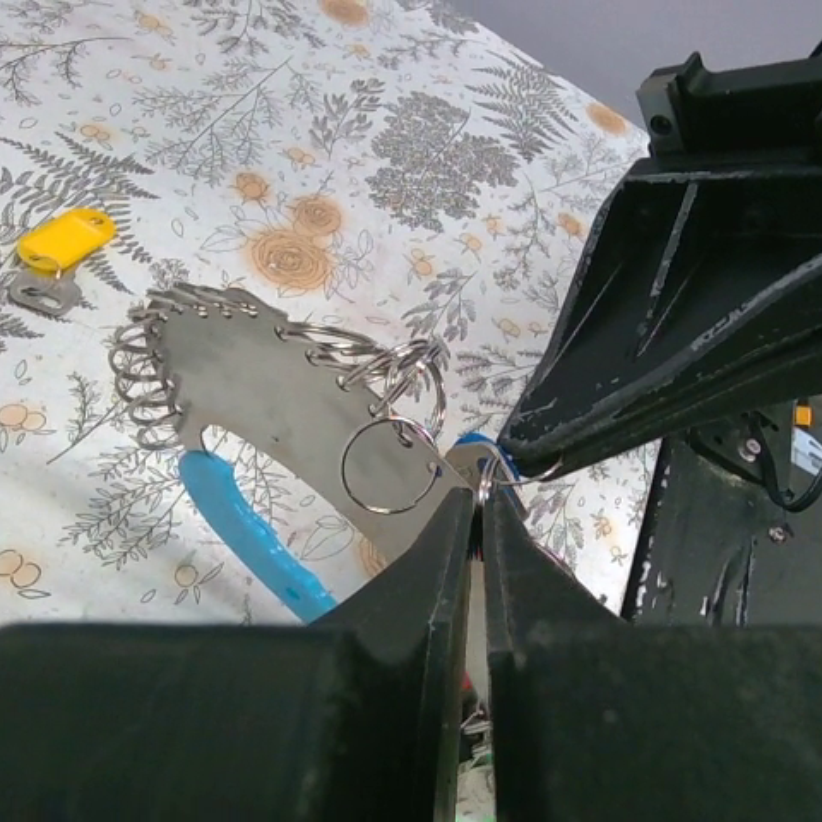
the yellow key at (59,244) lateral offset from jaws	19 cm left
